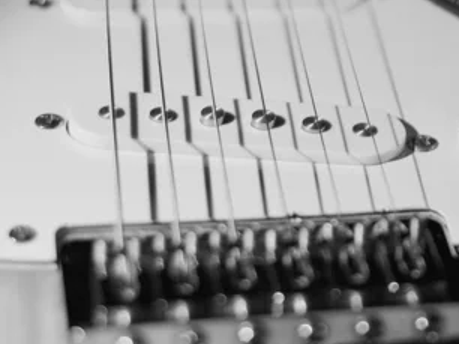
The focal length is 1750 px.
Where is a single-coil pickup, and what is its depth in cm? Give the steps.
Position in the image: (242, 129)
Endpoints: (71, 120), (404, 138)
Size in the image = √((404 - 71)² + (138 - 120)²) = 333 px
True size ≈ 6.9 cm
Distance from the camera = focal length × true size / size in the image = 1750 × 6.9 / 333 = 36.3 cm
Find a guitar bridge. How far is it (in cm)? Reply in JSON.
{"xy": [278, 289], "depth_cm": 31.8}
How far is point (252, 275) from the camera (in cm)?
32.0
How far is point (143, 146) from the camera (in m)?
0.356
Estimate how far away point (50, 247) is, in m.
0.332
